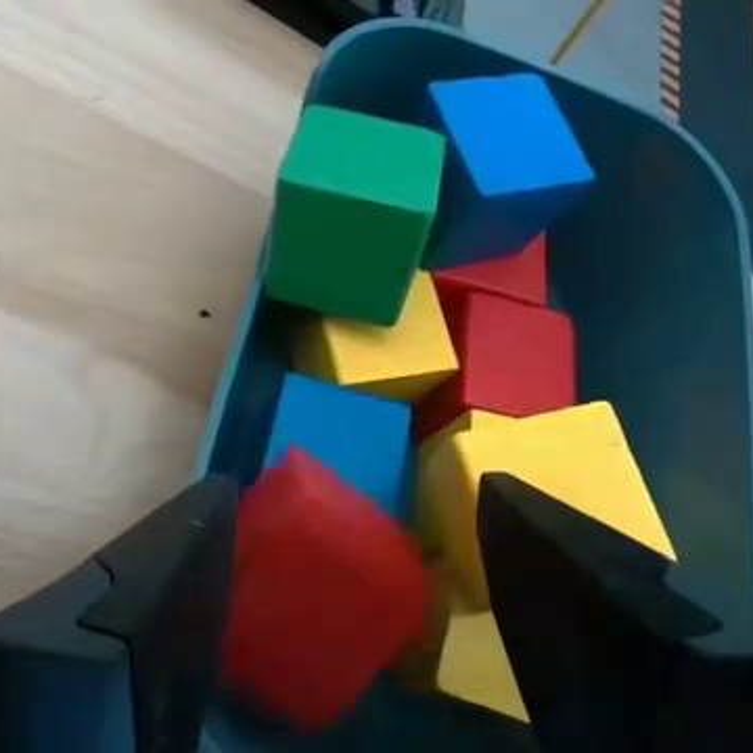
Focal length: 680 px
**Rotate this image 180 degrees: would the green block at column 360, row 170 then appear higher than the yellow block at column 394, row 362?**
no

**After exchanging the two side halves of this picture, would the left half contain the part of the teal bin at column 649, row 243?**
yes

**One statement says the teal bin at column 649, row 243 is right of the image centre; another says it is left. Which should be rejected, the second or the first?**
the second

